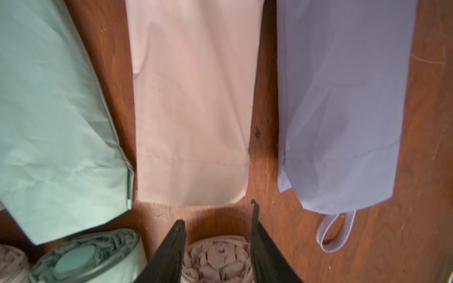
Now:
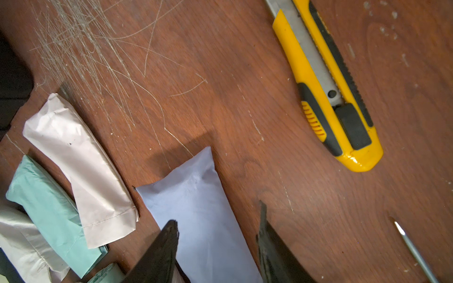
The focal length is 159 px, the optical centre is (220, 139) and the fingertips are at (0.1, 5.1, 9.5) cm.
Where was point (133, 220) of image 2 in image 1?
[242, 181]
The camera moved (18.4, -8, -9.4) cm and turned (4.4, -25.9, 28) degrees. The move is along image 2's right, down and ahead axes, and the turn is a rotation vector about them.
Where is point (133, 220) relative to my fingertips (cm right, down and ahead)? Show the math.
Same point in image 1: (242, 181)
Lens distortion: small
Corrected for the turn = (242, 181) rotated by (-4.4, 25.9, -28) degrees = (352, 166)
Parallax in x = 352 - 133 = 219 px
Pixels from centre = 352 - 220 = 132 px
Depth = (focal length · move right - pixels from centre · move ahead) / parallax = (159 · 18.4 - 132 · (-9.4)) / 219 = (2925.6 - (-1240.8)) / 219 = 4166.4 / 219 = 19.0 cm
Right of the camera ≈ -10.4 cm
Down from the camera ≈ 9.0 cm
Offset = (right, down, depth) - fingertips = (-10.4, 9.0, 19.0) - (0.1, 5.1, 9.5) = (-10.5, 3.9, 9.5) cm
Between the fingers? no
